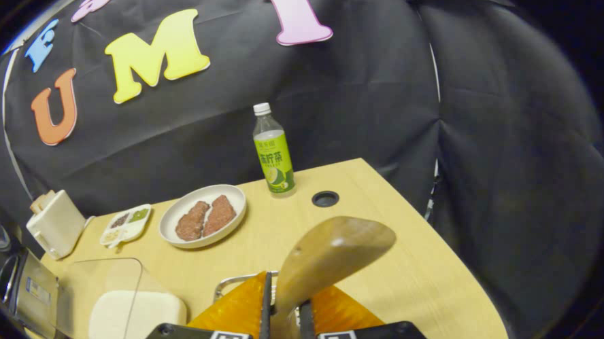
Of the two, the small divided dish at <126, 225> and the wooden table at <390, 279>, which one is farther back?
small divided dish

how far away is the green-labelled bottle at <273, 153> from the camera in this shot
Measure in inches. No need to be exact. Leave out the unit.
16

In terms of distance from the camera, by what margin does the point at <216, 247> exceed the point at <391, 292>? Measure in inches. No need to be exact. Leave out the unit.
5

How far is the point at <341, 202> from where the picture was taken? Measure in inches. No need to be exact. Leave out the unit.
16

Can you tell how much farther the camera is from the point at <250, 162> than from the point at <101, 240>? Measure in inches. No need to be exact. Leave out the unit.
12

